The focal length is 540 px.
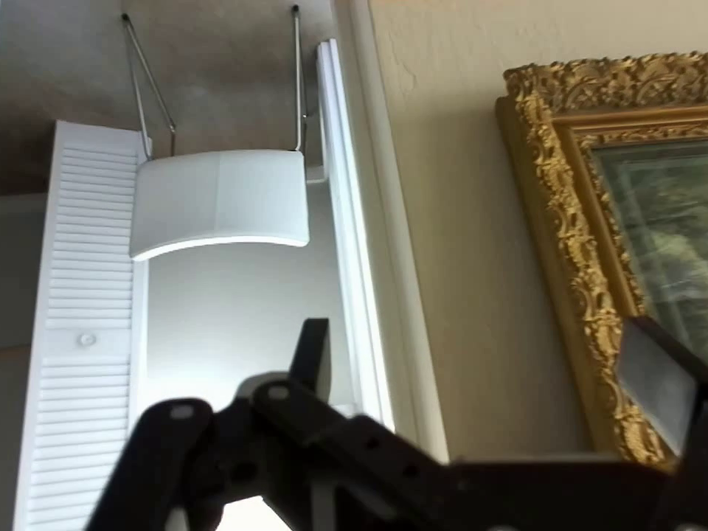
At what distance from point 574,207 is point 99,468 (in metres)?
1.689

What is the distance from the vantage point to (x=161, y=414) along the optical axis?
107mm

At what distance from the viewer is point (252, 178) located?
1.519 metres

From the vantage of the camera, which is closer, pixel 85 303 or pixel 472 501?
pixel 472 501

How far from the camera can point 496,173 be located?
450 millimetres

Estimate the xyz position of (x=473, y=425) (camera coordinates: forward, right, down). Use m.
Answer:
(0.364, 0.082, 0.109)

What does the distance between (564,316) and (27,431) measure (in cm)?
171.0

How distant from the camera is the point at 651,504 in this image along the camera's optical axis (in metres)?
0.083

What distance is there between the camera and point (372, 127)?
500 mm

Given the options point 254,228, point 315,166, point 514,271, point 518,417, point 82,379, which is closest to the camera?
point 518,417

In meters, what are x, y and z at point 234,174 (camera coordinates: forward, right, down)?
(1.529, -0.333, -0.255)

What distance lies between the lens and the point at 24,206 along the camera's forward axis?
2386mm

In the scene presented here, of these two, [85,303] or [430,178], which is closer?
[430,178]

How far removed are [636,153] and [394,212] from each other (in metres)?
0.206

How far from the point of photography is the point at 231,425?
113mm

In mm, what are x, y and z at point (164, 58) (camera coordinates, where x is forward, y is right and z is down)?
(1859, -638, -698)

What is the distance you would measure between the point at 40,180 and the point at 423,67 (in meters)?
2.351

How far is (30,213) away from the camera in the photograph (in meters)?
2.372

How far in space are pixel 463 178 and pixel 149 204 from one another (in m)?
1.221

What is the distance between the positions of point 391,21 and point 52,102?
1869 millimetres

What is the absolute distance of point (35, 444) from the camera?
159.1cm

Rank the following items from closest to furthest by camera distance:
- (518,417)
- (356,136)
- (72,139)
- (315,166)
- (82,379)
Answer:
1. (518,417)
2. (356,136)
3. (82,379)
4. (72,139)
5. (315,166)
